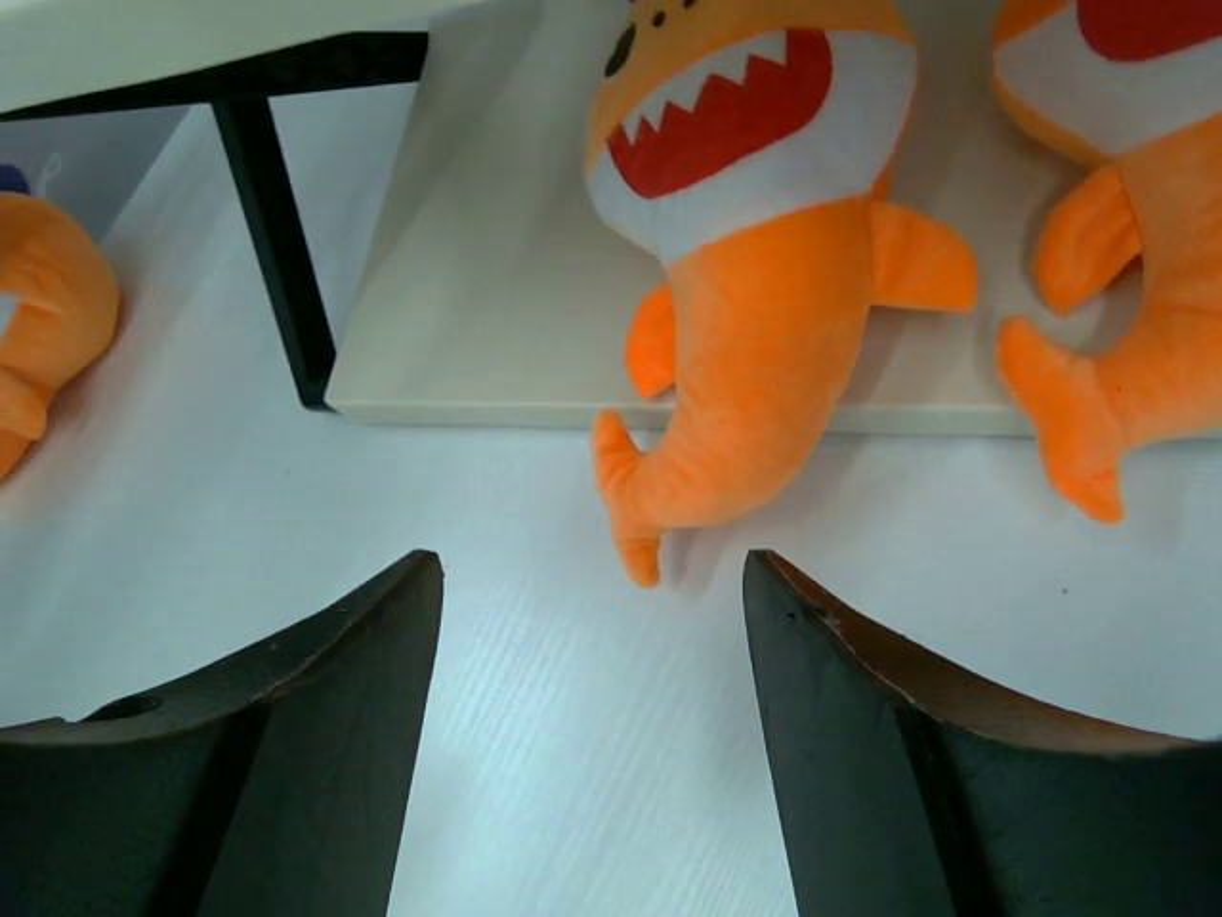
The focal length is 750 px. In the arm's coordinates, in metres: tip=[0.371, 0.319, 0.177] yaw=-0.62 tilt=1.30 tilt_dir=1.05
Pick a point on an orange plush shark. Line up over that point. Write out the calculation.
Orange plush shark: pixel (749, 119)
Where the gripper would land: (734, 672)
Error right in the picture ~ 0.037 m
Error up in the picture ~ 0.147 m
Picture right, in the arm's axes = (cos(yaw), sin(yaw)) = (cos(-0.62), sin(-0.62)) = (0.814, -0.581)
Picture up, in the arm's axes = (-sin(yaw), cos(yaw)) = (0.581, 0.814)
Move = error right * picture right + error up * picture up = 0.037 * (0.814, -0.581) + 0.147 * (0.581, 0.814) = (0.116, 0.098) m
New position = tip + move = (0.371, 0.319) + (0.116, 0.098) = (0.487, 0.417) m
Distance to move = sqrt(0.116**2 + 0.098**2) = 0.152 m
Lined up before the move (within 0.02 m)? 0.152 >= 0.02, so no
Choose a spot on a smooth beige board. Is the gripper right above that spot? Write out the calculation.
Smooth beige board: pixel (499, 295)
Where the gripper would land: (734, 672)
Error right in the picture ~ -0.094 m
Error up in the picture ~ 0.173 m
Picture right, in the arm's axes = (cos(yaw), sin(yaw)) = (cos(-0.62), sin(-0.62)) = (0.814, -0.581)
Picture up, in the arm's axes = (-sin(yaw), cos(yaw)) = (0.581, 0.814)
Move = error right * picture right + error up * picture up = -0.094 * (0.814, -0.581) + 0.173 * (0.581, 0.814) = (0.024, 0.195) m
New position = tip + move = (0.371, 0.319) + (0.024, 0.195) = (0.395, 0.514) m
Distance to move = sqrt(0.024**2 + 0.195**2) = 0.196 m
Lined up (within 0.02 m)? 0.196 >= 0.02, so no
